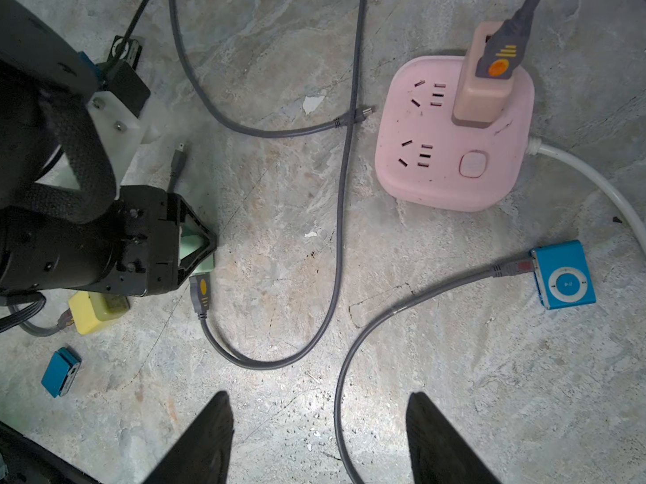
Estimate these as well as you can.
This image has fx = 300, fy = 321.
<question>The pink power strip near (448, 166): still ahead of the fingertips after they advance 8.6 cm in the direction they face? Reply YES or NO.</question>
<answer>YES</answer>
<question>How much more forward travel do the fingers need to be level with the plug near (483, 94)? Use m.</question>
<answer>0.128 m.</answer>
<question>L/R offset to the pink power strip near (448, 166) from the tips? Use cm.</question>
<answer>About 9.2 cm to the right, I think.</answer>
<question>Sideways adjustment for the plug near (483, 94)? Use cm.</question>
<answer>9.5 cm to the right, roughly.</answer>
